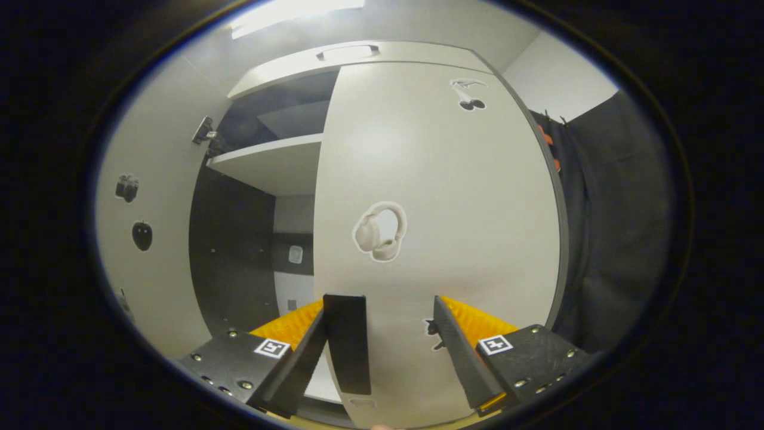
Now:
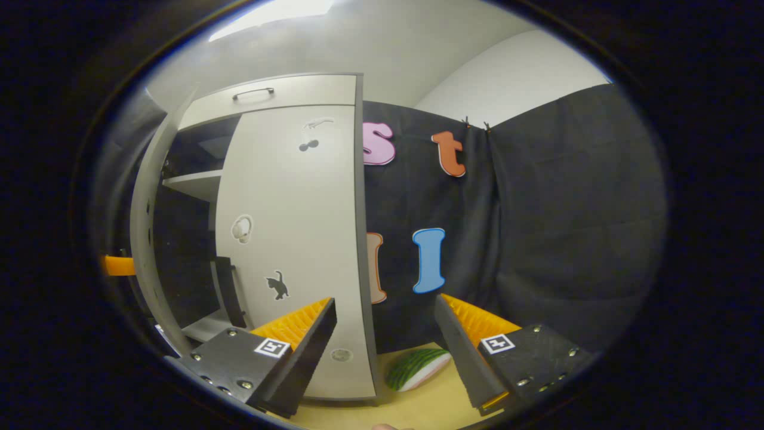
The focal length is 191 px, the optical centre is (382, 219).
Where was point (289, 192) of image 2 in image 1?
[470, 166]
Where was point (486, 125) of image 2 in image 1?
[563, 120]
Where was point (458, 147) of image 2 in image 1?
[549, 141]
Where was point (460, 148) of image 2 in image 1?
[551, 142]
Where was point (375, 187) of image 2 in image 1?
hidden
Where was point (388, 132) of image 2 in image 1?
hidden
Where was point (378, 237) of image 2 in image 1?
hidden
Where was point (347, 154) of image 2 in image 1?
[522, 122]
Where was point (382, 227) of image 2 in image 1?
hidden
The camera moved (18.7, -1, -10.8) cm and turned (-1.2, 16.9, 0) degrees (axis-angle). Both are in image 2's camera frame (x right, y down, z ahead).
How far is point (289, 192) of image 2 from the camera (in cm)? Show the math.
Same point in image 1: (470, 166)
Lens distortion: too large to triangulate
Depth by eye ≈ 28.7 cm
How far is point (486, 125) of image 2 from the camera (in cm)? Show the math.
Same point in image 1: (563, 120)
Lens distortion: too large to triangulate
Depth by eye ≈ 96.2 cm
